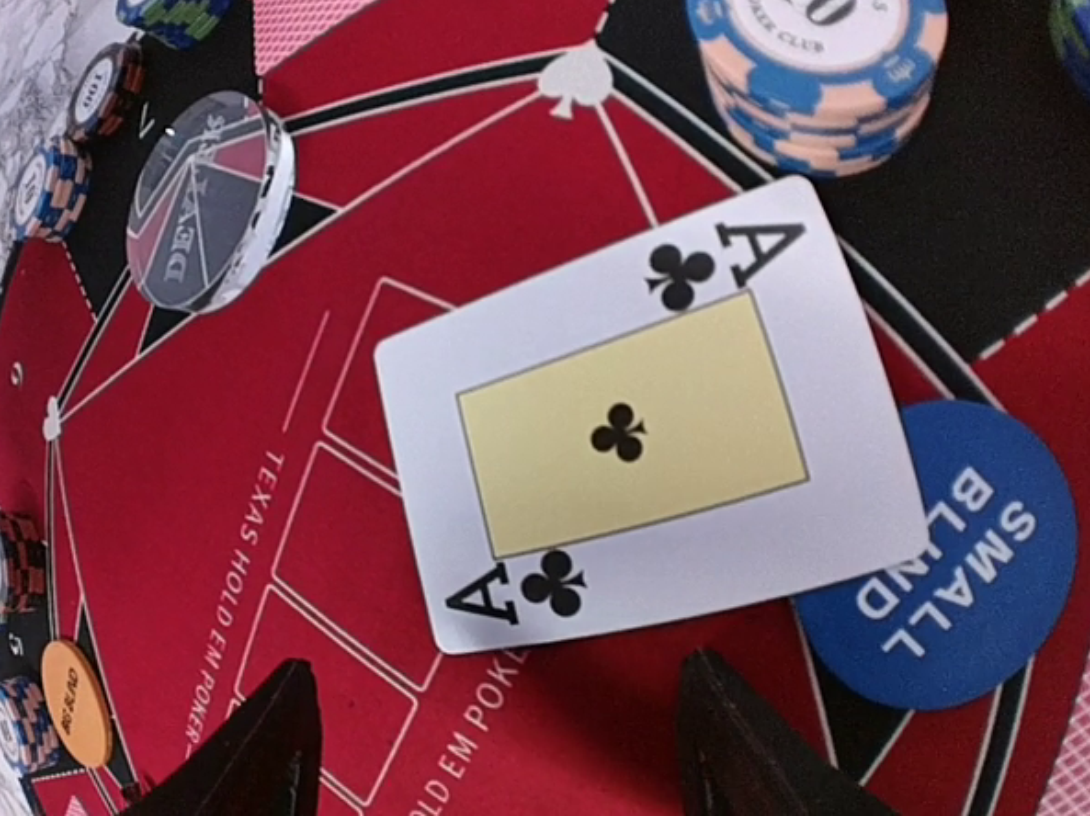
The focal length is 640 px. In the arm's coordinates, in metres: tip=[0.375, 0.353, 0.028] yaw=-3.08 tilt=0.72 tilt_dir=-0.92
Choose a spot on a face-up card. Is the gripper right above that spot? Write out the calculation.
Face-up card: pixel (649, 434)
Going straight down, the gripper lands at: (534, 666)
Error right in the image ≈ 0.022 m
Error up in the image ≈ 0.042 m
Image right, in the arm's axes = (cos(yaw), sin(yaw)) = (cos(-3.08), sin(-3.08)) = (-0.998, -0.062)
Image up, in the arm's axes = (-sin(yaw), cos(yaw)) = (0.062, -0.998)
Move = error right × image right + error up × image up = 0.022 × (-0.998, -0.062) + 0.042 × (0.062, -0.998) = (-0.019, -0.043) m
Target = tip + move = (0.375, 0.353) + (-0.019, -0.043) = (0.356, 0.310) m
Distance to move = √((-0.019)² + (-0.043)²) = 0.047 m
Lined up (within 0.02 m)? 0.047 ≥ 0.02, so no
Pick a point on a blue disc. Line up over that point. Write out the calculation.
Blue disc: pixel (927, 633)
Going straight down, the gripper lands at: (534, 666)
Error right in the image ≈ 0.067 m
Error up in the image ≈ 0.009 m
Image right, in the arm's axes = (cos(yaw), sin(yaw)) = (cos(-3.08), sin(-3.08)) = (-0.998, -0.062)
Image up, in the arm's axes = (-sin(yaw), cos(yaw)) = (0.062, -0.998)
Move = error right × image right + error up × image up = 0.067 × (-0.998, -0.062) + 0.009 × (0.062, -0.998) = (-0.066, -0.013) m
Target = tip + move = (0.375, 0.353) + (-0.066, -0.013) = (0.309, 0.340) m
Distance to move = √((-0.066)² + (-0.013)²) = 0.067 m
Lined up before the move (within 0.02 m)? 0.067 ≥ 0.02, so no
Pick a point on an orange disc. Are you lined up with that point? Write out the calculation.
Orange disc: pixel (74, 695)
Going straight down, the gripper lands at: (534, 666)
Error right in the image ≈ -0.169 m
Error up in the image ≈ -0.051 m
Image right, in the arm's axes = (cos(yaw), sin(yaw)) = (cos(-3.08), sin(-3.08)) = (-0.998, -0.062)
Image up, in the arm's axes = (-sin(yaw), cos(yaw)) = (0.062, -0.998)
Move = error right × image right + error up × image up = -0.169 × (-0.998, -0.062) + (-0.051) × (0.062, -0.998) = (0.166, 0.061) m
Target = tip + move = (0.375, 0.353) + (0.166, 0.061) = (0.541, 0.414) m
Distance to move = √(0.166² + 0.061²) = 0.177 m
Lined up (within 0.02 m)? 0.177 ≥ 0.02, so no
